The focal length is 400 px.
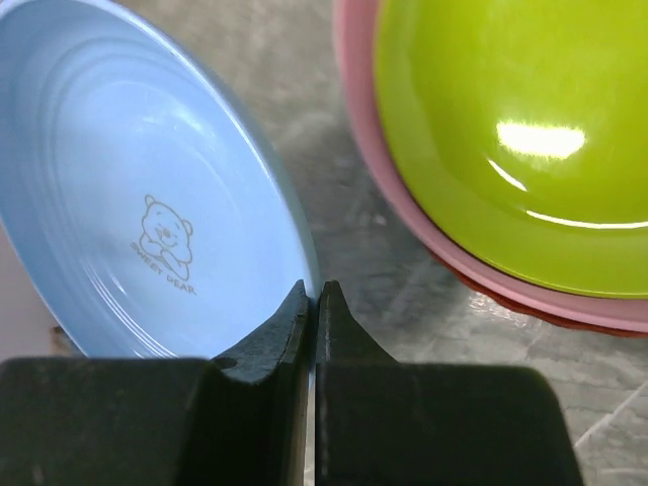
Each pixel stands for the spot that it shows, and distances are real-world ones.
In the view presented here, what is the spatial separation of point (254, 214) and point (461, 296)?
0.380 ft

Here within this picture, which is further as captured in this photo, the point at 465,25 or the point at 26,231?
the point at 26,231

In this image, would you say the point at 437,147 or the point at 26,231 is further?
the point at 26,231

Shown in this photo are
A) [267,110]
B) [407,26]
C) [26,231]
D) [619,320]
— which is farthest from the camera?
[267,110]

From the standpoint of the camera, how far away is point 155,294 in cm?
21.9

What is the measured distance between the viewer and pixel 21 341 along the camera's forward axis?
58.9cm

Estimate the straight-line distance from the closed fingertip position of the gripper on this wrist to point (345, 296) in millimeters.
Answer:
105

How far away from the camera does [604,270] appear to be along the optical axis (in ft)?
0.42

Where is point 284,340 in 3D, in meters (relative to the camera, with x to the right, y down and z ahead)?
(-0.011, 0.022, 0.088)

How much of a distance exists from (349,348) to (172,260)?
0.14 meters

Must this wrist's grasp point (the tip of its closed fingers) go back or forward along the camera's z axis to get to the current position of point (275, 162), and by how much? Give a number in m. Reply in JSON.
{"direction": "back", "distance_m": 0.033}

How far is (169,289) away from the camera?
0.689 feet

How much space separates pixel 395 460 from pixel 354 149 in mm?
217

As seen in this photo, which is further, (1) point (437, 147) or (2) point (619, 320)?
(1) point (437, 147)

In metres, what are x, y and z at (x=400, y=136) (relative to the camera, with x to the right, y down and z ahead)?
(0.028, -0.043, 0.162)

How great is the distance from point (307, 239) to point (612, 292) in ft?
0.33

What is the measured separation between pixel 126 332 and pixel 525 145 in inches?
9.15

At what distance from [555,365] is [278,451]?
0.535 feet

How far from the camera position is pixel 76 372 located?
0.03 metres

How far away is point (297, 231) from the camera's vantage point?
4.60 inches

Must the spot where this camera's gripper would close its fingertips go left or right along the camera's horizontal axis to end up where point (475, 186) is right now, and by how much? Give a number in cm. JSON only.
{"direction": "right", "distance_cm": 6.0}

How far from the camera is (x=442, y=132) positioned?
15.3 cm

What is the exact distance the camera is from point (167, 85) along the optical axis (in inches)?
5.77

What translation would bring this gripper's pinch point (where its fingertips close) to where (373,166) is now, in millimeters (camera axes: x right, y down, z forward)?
(23, -51, 24)

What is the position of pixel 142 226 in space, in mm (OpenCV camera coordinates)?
(-95, -7, 198)

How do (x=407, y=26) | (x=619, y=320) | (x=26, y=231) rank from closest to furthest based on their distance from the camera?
1. (x=619, y=320)
2. (x=407, y=26)
3. (x=26, y=231)

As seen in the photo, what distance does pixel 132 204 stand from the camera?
0.639 feet
